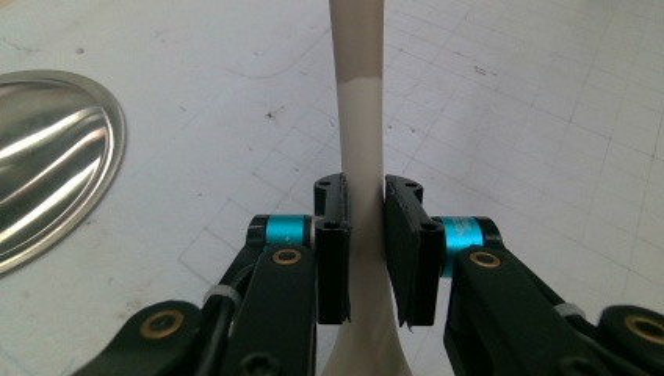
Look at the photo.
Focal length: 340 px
Distance of point (562, 223) from the lens?
(A) 9 centimetres
(B) 18 centimetres
-> B
Could you estimate how far point (210, 176) is from the camera?
(A) 41 centimetres
(B) 19 centimetres
-> B
In this picture, how far from the camera is point (633, 204)?
(A) 8 centimetres
(B) 18 centimetres
(C) 12 centimetres
(D) 5 centimetres
-> B
How long would a straight line from point (210, 176) to point (564, 245) be?
(A) 9 centimetres
(B) 40 centimetres
(C) 19 centimetres
-> C
Tell me how much more distant point (642, 30) is than point (86, 248).
(A) 8 centimetres
(B) 5 centimetres
(C) 2 centimetres
(D) 3 centimetres
-> A
